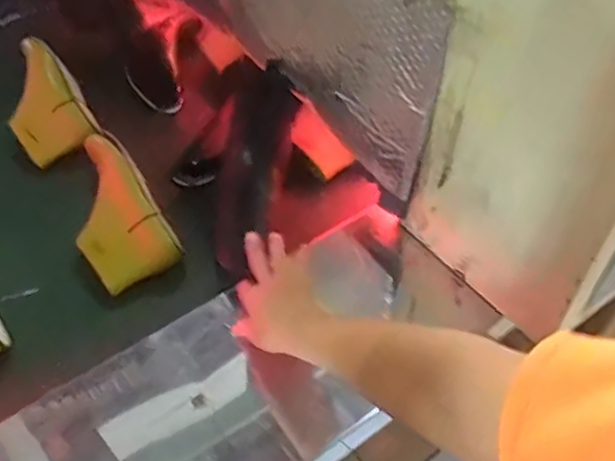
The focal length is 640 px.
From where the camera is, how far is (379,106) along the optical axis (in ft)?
2.417

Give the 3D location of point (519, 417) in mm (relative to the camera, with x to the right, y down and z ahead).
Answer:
(105, 93, 316)

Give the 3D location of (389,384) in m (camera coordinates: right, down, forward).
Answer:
(0.059, 0.111, 0.463)

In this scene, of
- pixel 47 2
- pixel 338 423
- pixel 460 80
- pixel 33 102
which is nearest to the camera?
pixel 460 80

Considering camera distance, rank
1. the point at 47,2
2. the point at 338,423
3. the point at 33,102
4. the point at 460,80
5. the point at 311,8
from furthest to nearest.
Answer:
the point at 47,2 > the point at 33,102 > the point at 311,8 > the point at 338,423 > the point at 460,80

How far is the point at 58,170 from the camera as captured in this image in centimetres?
100.4

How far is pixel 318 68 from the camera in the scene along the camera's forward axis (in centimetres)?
80.6

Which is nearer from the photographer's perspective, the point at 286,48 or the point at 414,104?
the point at 414,104

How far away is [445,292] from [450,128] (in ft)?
0.802

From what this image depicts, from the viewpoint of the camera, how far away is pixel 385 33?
0.680 meters

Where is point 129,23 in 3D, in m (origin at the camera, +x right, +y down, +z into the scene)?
(-0.292, -0.339, 1.048)

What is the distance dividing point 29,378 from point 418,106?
571mm

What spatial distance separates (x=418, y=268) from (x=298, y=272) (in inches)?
8.99

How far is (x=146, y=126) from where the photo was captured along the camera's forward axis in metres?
1.247

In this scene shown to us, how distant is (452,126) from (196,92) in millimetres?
501

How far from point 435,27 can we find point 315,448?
0.480m

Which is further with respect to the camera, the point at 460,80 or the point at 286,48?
the point at 286,48

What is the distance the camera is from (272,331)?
64.9 cm

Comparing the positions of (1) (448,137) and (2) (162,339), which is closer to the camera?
(1) (448,137)

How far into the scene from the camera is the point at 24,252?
0.864m

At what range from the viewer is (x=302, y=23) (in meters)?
0.795

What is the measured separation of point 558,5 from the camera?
1.642 ft

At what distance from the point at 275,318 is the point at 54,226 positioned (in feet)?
1.345
